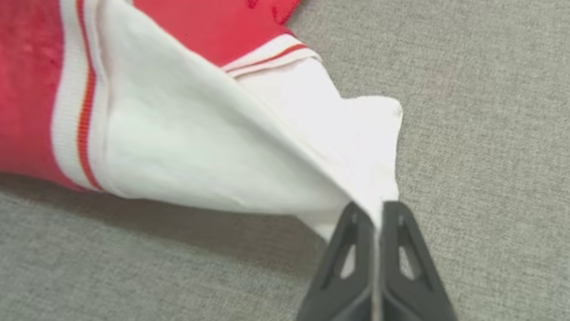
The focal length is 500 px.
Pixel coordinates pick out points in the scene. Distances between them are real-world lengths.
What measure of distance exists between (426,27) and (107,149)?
154mm

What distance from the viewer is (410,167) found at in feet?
0.59

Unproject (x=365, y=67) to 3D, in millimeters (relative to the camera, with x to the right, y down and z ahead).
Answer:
(35, -40, 214)

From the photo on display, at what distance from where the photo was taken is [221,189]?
138mm

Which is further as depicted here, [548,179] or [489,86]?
[489,86]

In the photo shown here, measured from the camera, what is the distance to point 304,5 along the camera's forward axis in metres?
0.25

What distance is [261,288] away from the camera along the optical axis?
0.523 feet

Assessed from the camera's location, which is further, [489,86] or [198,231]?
[489,86]

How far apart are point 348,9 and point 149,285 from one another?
15.6cm

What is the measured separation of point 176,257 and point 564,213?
0.439 feet

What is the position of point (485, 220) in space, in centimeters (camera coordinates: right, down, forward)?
(6.9, 2.1, 16.3)

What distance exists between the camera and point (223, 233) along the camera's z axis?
173 mm

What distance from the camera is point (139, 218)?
18.0cm

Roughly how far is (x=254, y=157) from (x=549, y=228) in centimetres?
10.3

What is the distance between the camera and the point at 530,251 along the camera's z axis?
15.4 cm

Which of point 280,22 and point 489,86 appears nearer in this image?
point 489,86

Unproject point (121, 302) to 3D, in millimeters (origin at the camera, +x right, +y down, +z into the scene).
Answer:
(-51, 45, 164)

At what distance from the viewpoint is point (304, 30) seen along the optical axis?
0.23 meters

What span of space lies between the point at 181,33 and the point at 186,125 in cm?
9.2

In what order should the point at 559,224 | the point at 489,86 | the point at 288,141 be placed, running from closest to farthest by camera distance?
1. the point at 288,141
2. the point at 559,224
3. the point at 489,86

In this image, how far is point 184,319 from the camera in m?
0.16

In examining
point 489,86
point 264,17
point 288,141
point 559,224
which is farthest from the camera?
point 264,17

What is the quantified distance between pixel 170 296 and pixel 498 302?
103mm
